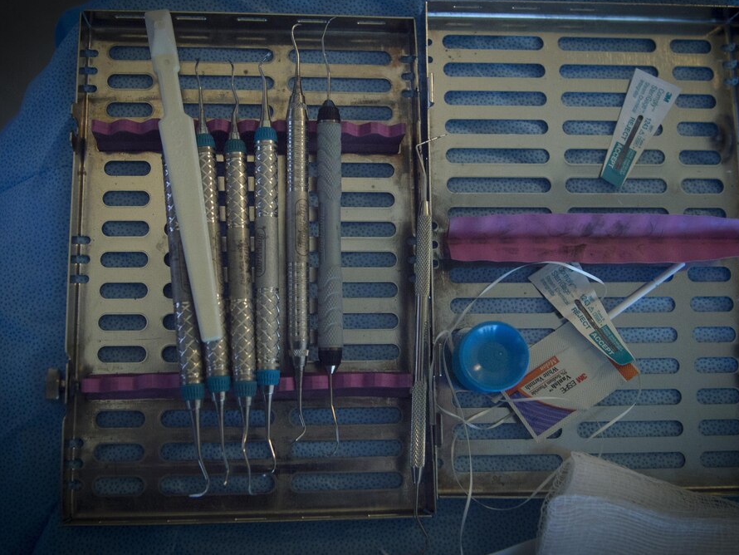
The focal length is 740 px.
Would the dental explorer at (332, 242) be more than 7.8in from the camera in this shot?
Yes
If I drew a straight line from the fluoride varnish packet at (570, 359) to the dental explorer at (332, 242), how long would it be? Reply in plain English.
The dental explorer at (332, 242) lies at a distance from the fluoride varnish packet at (570, 359) of about 4.5in.
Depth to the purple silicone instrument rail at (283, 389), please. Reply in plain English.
The photo places the purple silicone instrument rail at (283, 389) at a depth of 11.5in.
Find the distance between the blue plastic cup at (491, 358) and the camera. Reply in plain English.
The scene depth at the blue plastic cup at (491, 358) is 11.8in.
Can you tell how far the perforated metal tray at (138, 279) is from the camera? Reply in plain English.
From the viewpoint of this photo, the perforated metal tray at (138, 279) is 12.2in away.
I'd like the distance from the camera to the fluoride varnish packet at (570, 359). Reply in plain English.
The photo places the fluoride varnish packet at (570, 359) at a depth of 12.6in.
